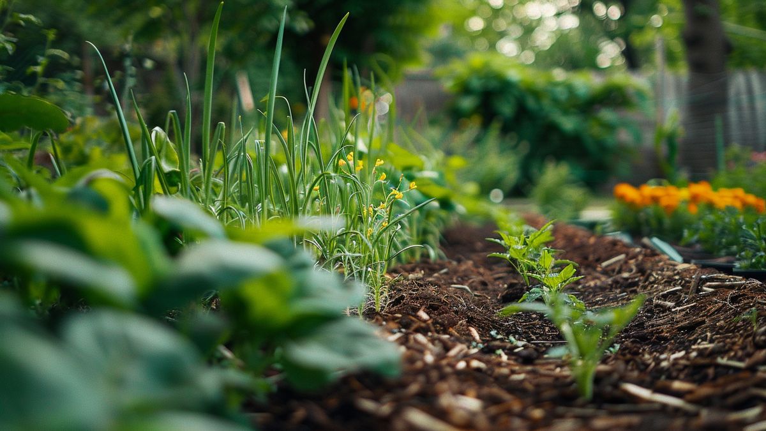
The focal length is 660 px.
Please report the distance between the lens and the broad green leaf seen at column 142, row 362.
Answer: The estimated depth of the broad green leaf seen at column 142, row 362 from the camera is 36.0 cm.
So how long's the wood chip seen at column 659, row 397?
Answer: At full length, the wood chip seen at column 659, row 397 measures close to 6.5 cm.
